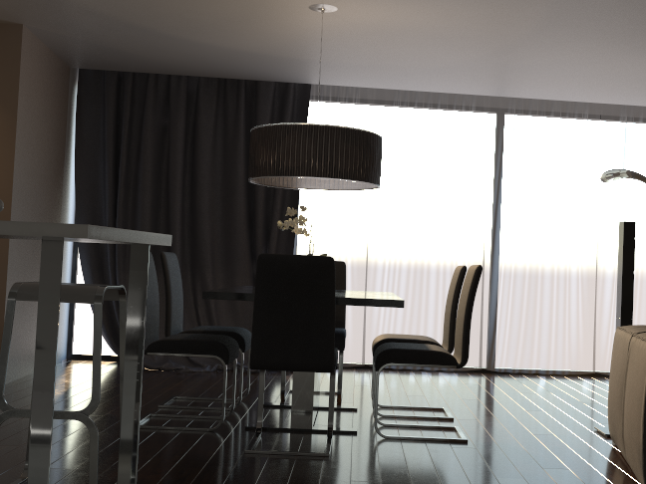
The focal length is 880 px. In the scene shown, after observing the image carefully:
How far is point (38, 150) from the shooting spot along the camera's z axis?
6.73 meters

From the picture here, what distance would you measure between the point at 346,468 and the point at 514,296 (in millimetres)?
4517

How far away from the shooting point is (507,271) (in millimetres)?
8133

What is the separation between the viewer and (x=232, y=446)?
4.40 meters

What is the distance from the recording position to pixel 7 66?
6190 mm

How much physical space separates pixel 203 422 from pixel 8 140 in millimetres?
2546

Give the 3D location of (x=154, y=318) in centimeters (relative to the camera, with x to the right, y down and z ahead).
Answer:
(-95, 43, 503)

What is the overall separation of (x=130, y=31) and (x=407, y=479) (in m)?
3.87

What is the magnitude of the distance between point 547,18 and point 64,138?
418 centimetres

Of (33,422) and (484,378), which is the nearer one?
(33,422)

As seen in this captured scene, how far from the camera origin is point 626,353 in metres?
4.25

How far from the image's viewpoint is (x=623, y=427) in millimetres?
4107

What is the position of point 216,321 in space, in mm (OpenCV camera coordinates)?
(-924, 692, 7746)

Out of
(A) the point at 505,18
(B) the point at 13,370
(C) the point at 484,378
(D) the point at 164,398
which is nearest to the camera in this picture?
(A) the point at 505,18

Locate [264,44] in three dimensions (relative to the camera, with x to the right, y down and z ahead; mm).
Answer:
(-416, -1427, 6344)

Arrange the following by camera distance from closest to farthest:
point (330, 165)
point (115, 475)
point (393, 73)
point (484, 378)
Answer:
point (115, 475) < point (330, 165) < point (393, 73) < point (484, 378)

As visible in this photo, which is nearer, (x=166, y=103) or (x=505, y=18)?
(x=505, y=18)

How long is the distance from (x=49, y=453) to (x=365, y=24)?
386 centimetres

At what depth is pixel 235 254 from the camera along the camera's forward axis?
25.6 feet

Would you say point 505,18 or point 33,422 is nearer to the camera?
point 33,422

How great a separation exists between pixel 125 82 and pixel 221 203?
1.34 metres

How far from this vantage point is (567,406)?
617 centimetres

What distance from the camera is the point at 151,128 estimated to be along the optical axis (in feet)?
25.4
